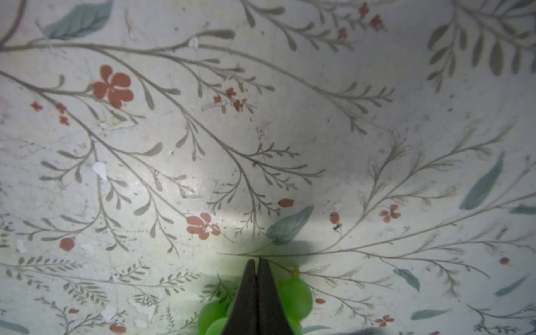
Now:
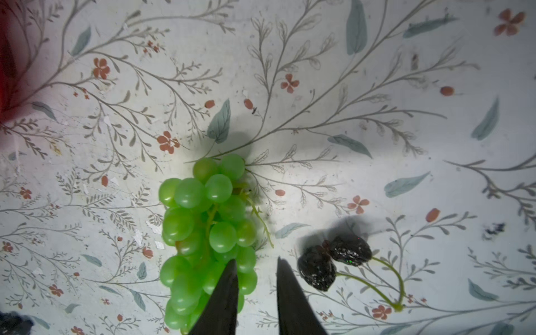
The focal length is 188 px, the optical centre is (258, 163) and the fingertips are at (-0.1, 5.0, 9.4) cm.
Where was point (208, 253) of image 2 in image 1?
out of view
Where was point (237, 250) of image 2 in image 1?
out of view
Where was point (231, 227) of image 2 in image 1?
out of view
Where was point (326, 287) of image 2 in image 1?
out of view
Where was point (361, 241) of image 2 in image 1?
out of view
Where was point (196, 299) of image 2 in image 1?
out of view
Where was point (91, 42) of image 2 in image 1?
[107, 32]
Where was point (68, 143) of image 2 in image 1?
[0, 178]
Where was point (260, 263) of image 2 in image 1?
out of view
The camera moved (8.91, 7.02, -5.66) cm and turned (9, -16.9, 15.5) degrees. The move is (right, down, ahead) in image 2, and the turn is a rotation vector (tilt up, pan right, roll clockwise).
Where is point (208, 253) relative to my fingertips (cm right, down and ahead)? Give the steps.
Match in image 1: out of view, so can't triangulate
Depth ~ 12.8 cm
Right of the camera ~ -3.4 cm
Down from the camera ~ 5.8 cm
From the fingertips = (right, down, depth) - fingertips = (-3.4, 5.8, 12.8) - (-0.1, 5.0, 9.4) = (-3.3, 0.8, 3.4) cm
Between the fingers? no
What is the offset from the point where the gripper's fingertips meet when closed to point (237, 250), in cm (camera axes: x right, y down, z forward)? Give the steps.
Match in image 1: out of view, so can't triangulate
Depth ~ 13.3 cm
Right of the camera ~ -1.5 cm
Down from the camera ~ 5.8 cm
From the fingertips = (right, down, depth) - fingertips = (-1.5, 5.8, 13.3) - (-0.1, 5.0, 9.4) = (-1.4, 0.8, 3.9) cm
Between the fingers? no
